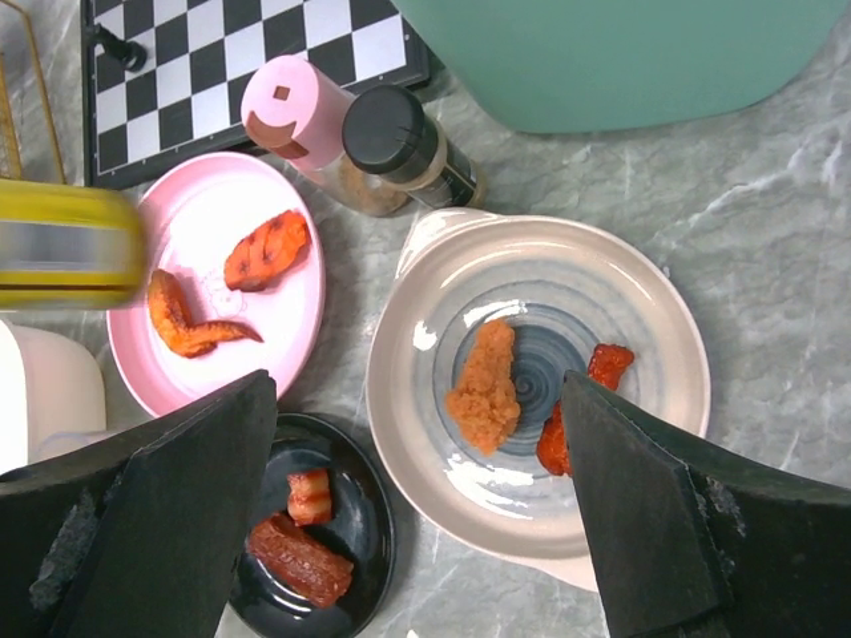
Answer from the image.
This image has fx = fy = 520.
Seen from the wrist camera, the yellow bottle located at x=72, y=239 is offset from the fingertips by 4.3 inches to the left.
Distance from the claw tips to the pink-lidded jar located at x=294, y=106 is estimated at 6.6 inches.
